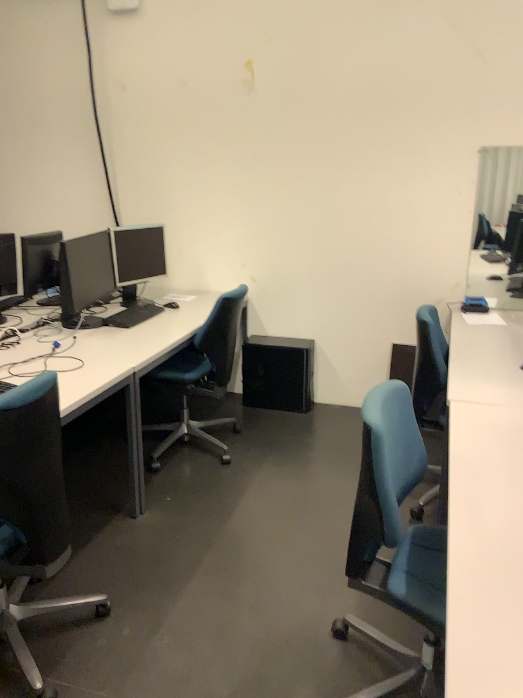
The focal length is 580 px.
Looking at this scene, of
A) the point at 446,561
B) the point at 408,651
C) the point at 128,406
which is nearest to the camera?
the point at 446,561

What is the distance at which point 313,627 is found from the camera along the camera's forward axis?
6.60ft

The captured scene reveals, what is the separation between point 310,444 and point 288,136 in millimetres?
1898

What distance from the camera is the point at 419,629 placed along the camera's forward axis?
6.37 feet

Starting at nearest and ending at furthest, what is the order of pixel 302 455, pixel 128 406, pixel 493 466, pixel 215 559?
1. pixel 493 466
2. pixel 215 559
3. pixel 128 406
4. pixel 302 455

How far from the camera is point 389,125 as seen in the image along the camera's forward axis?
343 cm

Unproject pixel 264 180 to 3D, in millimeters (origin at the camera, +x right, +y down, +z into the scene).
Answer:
(25, -1040, 3736)

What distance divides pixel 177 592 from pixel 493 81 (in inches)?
120

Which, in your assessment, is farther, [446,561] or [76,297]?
[76,297]

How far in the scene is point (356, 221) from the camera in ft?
11.9

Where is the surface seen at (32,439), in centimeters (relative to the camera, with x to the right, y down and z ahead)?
(-65, 28, 166)

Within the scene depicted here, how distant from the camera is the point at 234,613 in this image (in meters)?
2.07

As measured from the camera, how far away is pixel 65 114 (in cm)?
401

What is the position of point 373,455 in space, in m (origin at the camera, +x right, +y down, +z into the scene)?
(0.31, 0.32, 1.60)

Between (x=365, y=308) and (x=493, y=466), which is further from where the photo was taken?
(x=365, y=308)

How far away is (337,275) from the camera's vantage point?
3766 mm

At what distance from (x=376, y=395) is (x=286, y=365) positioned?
2060 mm

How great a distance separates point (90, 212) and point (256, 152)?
1.32m

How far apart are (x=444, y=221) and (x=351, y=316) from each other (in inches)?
32.3

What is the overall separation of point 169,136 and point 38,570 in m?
2.90

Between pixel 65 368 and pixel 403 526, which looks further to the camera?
pixel 65 368

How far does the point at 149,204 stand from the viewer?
4.02 metres

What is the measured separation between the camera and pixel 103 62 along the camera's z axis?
3824mm
